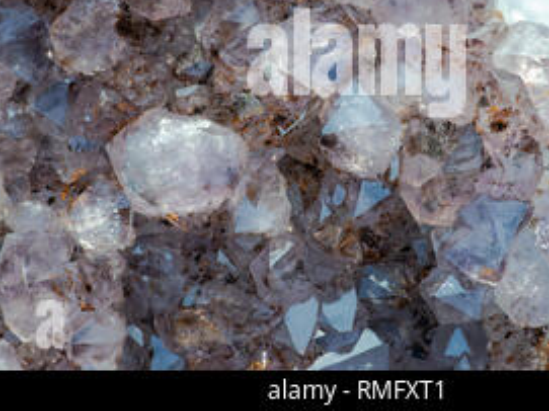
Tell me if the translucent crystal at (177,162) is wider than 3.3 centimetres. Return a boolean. false
